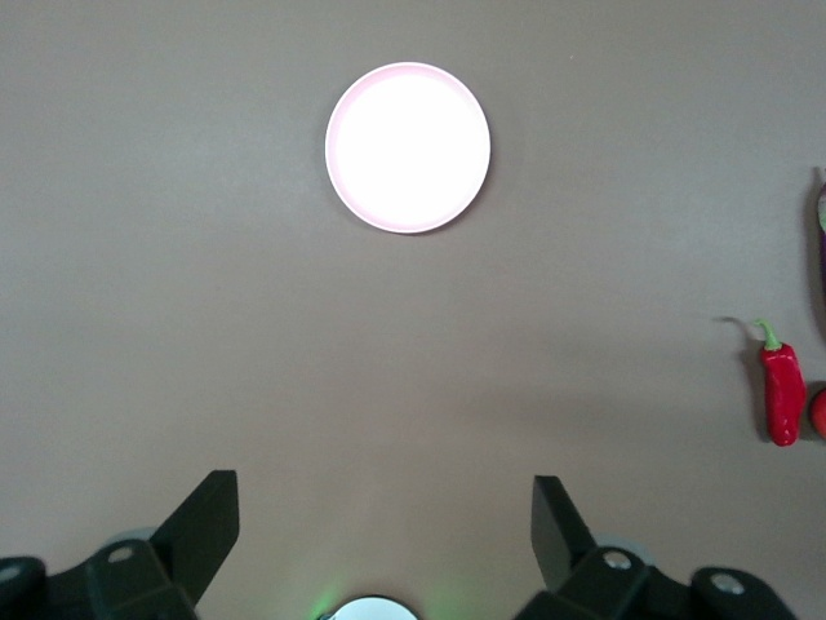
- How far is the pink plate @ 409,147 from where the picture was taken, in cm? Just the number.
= 61.3
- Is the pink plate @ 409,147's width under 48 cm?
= yes
